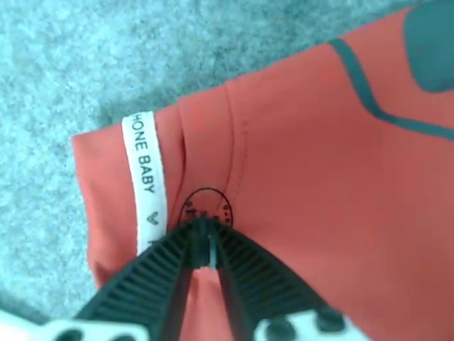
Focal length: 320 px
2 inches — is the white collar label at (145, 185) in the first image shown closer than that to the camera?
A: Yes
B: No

B

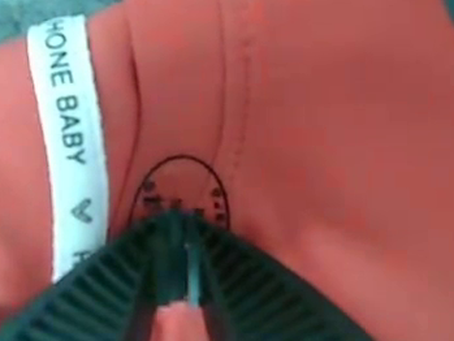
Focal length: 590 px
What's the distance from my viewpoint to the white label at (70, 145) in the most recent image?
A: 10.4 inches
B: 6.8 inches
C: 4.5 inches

C

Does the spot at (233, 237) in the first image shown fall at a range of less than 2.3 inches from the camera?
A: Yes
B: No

B

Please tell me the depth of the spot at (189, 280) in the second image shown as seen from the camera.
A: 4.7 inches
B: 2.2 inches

A

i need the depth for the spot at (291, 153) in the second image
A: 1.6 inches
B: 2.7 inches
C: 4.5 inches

C

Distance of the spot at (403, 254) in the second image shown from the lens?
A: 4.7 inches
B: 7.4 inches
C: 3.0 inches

A

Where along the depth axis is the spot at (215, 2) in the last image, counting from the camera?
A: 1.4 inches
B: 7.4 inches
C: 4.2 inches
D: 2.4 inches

C

